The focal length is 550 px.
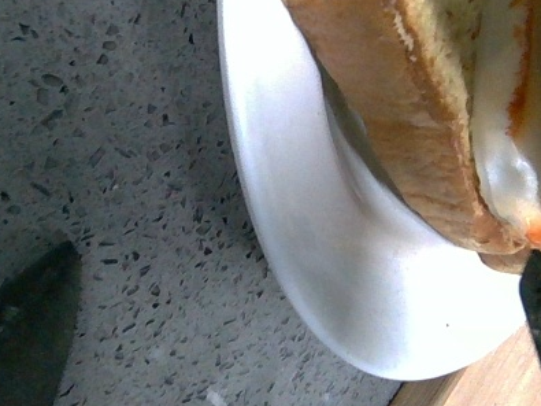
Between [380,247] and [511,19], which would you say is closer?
[511,19]

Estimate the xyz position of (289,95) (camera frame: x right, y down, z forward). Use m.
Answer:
(0.003, -0.017, 0.086)

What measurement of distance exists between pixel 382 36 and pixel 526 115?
1.53 inches

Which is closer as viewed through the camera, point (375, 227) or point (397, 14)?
point (397, 14)

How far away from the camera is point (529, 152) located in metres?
0.10

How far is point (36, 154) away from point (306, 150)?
0.148 ft

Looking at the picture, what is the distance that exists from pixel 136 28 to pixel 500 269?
0.12 meters

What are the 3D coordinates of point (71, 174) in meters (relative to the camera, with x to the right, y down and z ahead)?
(-0.035, -0.005, 0.094)

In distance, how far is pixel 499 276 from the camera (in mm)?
168

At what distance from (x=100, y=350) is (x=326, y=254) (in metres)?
0.05

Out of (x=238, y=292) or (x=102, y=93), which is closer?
(x=102, y=93)

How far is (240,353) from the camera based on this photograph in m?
0.14

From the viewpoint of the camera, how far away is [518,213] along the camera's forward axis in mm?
117

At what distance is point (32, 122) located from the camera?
86 mm

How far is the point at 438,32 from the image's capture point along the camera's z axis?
8.3cm

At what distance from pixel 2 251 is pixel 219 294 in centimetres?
5.3

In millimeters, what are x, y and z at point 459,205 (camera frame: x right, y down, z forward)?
(41, 0, 121)

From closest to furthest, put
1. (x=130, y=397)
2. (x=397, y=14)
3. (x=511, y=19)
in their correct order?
(x=397, y=14)
(x=511, y=19)
(x=130, y=397)

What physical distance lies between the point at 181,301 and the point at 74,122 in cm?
4.9

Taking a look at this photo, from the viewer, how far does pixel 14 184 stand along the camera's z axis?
0.09 metres

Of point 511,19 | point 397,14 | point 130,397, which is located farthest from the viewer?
point 130,397

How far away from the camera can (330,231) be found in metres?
0.10

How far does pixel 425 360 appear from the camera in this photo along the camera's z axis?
138 millimetres
